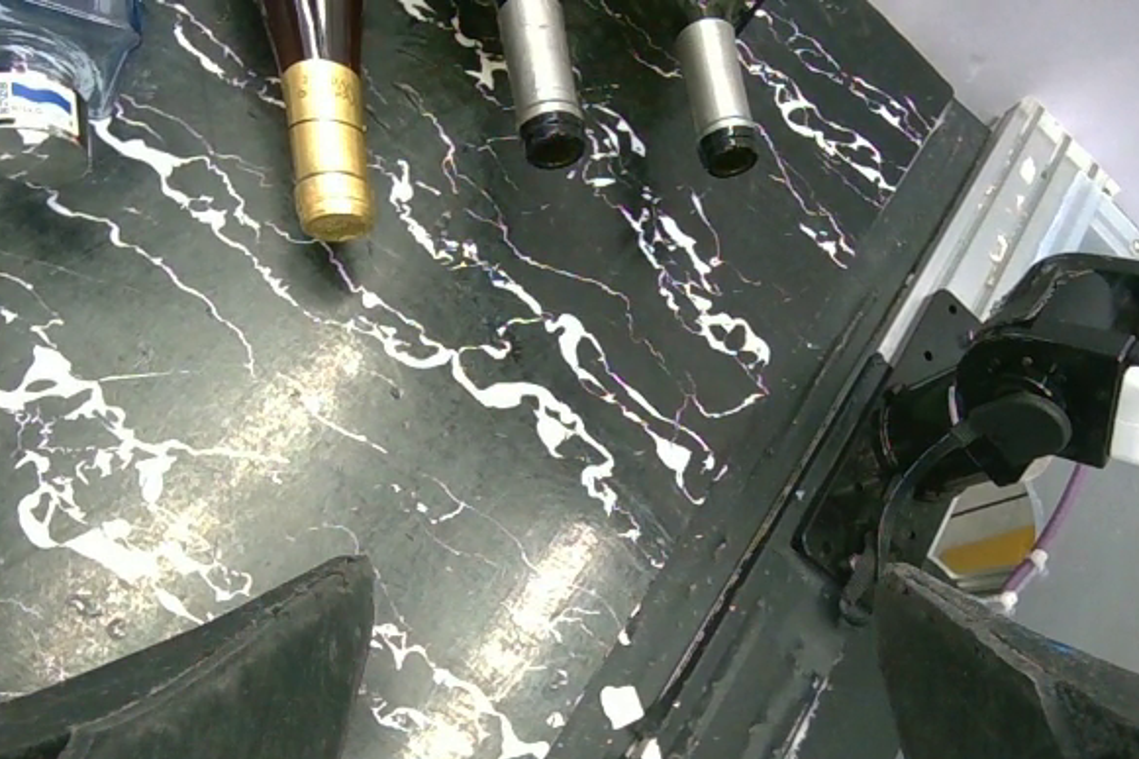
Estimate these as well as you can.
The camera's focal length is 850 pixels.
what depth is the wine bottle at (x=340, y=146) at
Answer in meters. 0.322 meters
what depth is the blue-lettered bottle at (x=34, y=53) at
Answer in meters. 0.268 meters
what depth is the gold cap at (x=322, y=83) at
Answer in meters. 0.323 meters
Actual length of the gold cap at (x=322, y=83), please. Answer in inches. 2.7 inches
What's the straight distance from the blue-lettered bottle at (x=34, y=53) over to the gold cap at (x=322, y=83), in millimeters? 92 millimeters
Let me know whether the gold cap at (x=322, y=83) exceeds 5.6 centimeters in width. no
